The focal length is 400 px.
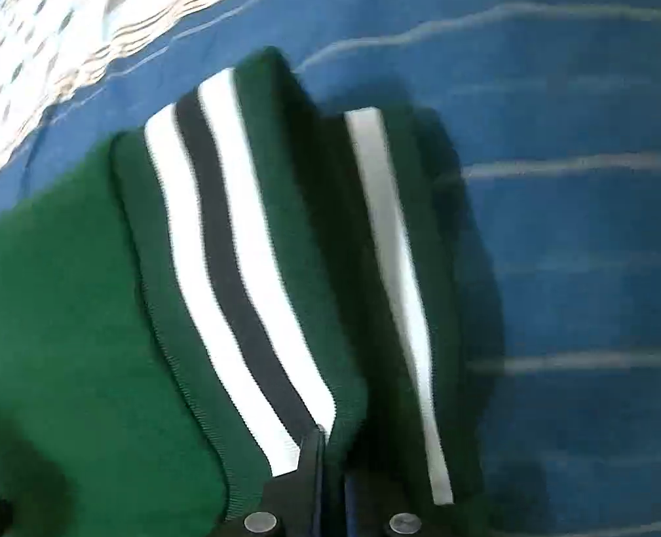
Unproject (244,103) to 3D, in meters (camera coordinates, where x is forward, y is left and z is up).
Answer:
(0.115, 0.026, 0.051)

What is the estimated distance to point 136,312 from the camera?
14.3 cm

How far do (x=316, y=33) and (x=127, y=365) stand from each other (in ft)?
0.527

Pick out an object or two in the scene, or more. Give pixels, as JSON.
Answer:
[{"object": "green garment", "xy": [62, 314]}]

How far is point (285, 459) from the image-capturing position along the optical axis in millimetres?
117

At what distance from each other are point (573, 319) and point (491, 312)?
26 mm

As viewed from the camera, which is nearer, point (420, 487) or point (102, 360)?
point (420, 487)

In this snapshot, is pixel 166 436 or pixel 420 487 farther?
pixel 166 436

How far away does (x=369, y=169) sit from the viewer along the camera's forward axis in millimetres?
117

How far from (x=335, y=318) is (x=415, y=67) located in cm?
9.6

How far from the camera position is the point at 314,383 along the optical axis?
108 millimetres

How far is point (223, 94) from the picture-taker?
11.8 centimetres

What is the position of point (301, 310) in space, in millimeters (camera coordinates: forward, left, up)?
(109, 8, -11)

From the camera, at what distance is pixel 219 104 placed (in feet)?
0.388

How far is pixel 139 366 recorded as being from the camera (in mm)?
142

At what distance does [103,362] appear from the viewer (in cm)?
14.5

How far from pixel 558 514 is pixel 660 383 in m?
0.053
